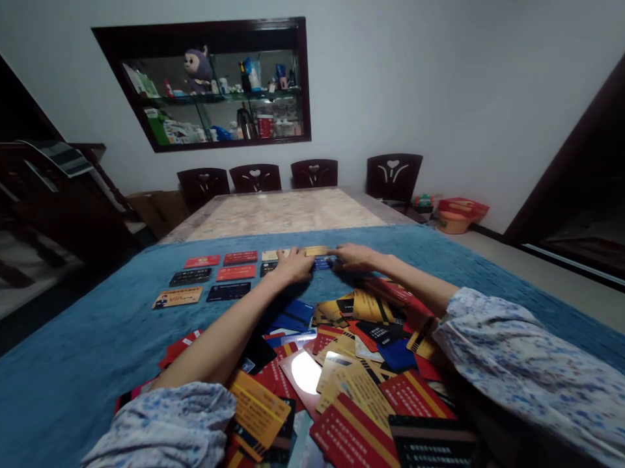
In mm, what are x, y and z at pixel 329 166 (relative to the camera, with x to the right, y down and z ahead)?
(146, -786, 1805)

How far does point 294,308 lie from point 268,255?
222 millimetres

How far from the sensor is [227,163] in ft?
5.722

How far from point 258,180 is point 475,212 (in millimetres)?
2019

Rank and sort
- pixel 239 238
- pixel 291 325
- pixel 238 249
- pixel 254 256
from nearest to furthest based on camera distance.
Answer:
pixel 291 325
pixel 254 256
pixel 238 249
pixel 239 238

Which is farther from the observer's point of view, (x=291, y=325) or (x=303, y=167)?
(x=303, y=167)

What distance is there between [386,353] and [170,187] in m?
2.298

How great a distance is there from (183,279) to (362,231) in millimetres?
536

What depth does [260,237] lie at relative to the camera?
671 mm

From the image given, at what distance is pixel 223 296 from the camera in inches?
15.98

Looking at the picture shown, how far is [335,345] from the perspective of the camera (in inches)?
11.38

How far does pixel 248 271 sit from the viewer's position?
47.6cm

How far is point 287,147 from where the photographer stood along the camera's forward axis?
69.63 inches

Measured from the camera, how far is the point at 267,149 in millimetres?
1757

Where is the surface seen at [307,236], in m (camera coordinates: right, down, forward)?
(-0.017, 0.010, 0.658)

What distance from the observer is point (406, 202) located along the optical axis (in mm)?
1870

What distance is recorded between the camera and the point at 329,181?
1.817 metres

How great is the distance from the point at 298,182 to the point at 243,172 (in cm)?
47.9

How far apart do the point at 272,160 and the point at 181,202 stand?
1.067 m

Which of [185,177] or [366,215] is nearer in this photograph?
[366,215]

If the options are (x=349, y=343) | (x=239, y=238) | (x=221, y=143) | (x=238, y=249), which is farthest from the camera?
(x=221, y=143)

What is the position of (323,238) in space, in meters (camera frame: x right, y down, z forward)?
(0.031, 0.020, 0.636)

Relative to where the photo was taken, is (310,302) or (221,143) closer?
(310,302)
